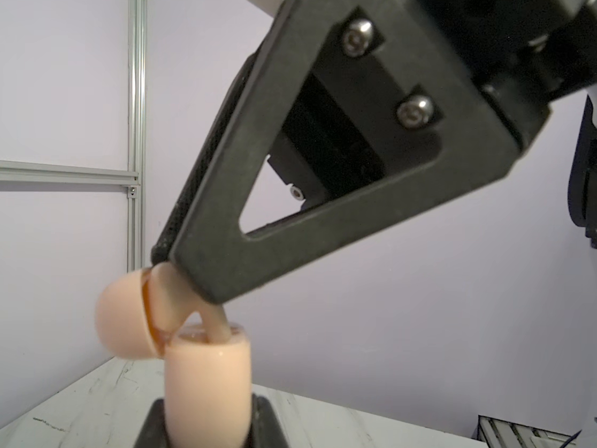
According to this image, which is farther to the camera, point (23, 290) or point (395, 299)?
point (395, 299)

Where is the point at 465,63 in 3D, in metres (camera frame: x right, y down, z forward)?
(0.038, -0.036, 0.097)

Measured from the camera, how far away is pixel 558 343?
0.718 metres

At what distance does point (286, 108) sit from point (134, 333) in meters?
0.060

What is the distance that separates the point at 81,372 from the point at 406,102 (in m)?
0.826

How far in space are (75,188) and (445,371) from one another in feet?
2.535

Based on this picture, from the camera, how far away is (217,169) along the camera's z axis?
0.078 metres

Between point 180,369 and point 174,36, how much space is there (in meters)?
0.868

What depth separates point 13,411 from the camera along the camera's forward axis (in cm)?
52.7

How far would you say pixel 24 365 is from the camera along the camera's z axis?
54.5cm

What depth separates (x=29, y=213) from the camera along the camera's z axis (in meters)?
0.536

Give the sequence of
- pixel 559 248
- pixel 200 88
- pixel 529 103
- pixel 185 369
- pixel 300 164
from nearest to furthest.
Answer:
pixel 185 369
pixel 529 103
pixel 300 164
pixel 559 248
pixel 200 88

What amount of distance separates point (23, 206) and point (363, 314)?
656 millimetres

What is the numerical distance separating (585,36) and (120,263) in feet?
2.824

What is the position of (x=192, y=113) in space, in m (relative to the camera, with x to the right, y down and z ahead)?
(-0.246, -0.237, 0.789)

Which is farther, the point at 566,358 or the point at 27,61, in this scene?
the point at 566,358

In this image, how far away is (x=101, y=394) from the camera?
61.2 cm

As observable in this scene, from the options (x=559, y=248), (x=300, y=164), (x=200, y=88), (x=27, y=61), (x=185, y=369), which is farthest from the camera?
(x=200, y=88)

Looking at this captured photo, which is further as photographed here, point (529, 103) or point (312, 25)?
point (529, 103)

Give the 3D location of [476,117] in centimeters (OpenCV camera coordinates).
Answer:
(3.9, -2.3, 9.5)

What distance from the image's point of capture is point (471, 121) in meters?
0.095

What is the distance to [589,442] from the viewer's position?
40.5cm

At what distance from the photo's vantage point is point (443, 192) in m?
0.095
